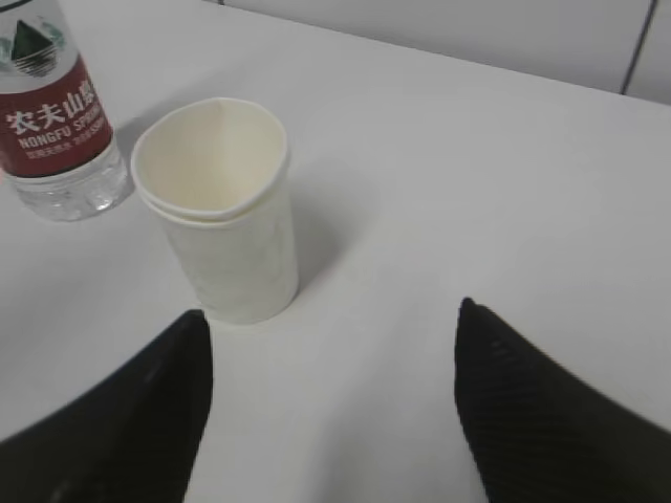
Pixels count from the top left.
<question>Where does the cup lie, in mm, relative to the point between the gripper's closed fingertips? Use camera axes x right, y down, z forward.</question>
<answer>(-59, -58, 124)</answer>
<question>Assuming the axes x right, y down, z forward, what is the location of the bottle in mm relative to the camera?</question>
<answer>(-155, -40, 290)</answer>
